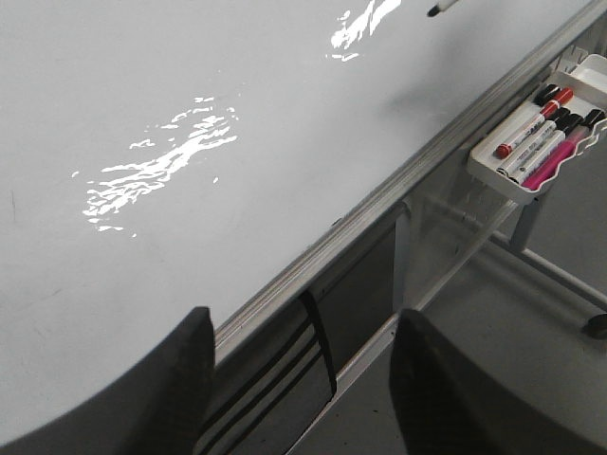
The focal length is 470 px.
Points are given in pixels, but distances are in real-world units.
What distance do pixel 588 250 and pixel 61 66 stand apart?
1.316 meters

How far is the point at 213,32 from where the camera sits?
11.01 inches

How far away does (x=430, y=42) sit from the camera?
0.359m

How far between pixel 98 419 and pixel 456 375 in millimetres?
58

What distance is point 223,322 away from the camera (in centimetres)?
29.1

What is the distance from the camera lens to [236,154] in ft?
0.951

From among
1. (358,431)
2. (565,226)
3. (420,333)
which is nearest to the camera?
(420,333)

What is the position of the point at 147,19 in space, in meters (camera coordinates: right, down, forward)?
(-0.087, -0.105, 0.261)

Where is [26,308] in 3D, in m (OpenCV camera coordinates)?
(-0.141, 0.051, 0.240)

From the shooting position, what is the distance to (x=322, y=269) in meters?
0.318

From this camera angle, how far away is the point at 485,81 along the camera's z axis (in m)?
0.391

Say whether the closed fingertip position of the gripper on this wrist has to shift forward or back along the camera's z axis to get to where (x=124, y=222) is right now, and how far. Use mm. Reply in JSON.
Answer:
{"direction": "forward", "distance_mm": 144}

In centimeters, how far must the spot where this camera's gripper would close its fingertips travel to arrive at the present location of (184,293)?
17.7

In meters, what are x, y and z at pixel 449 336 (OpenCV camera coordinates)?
(0.349, 0.310, 1.135)

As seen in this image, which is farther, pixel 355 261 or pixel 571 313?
pixel 571 313

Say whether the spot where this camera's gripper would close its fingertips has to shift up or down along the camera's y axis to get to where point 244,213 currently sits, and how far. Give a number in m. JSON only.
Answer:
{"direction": "up", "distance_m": 0.030}

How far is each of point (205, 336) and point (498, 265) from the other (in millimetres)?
1250

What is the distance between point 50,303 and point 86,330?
23mm

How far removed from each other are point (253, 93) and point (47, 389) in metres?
0.201

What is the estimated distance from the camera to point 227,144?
28.7 centimetres

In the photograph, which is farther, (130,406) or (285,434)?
(285,434)

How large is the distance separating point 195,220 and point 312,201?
0.081 metres

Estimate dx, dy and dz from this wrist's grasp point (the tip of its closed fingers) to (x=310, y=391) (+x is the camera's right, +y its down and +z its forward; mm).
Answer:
(8, 178, 428)

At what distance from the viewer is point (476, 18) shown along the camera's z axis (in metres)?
0.381

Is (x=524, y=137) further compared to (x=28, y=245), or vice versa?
(x=524, y=137)

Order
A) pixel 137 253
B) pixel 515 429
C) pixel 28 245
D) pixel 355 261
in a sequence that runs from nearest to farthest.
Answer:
pixel 515 429, pixel 28 245, pixel 137 253, pixel 355 261

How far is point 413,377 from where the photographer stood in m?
0.096
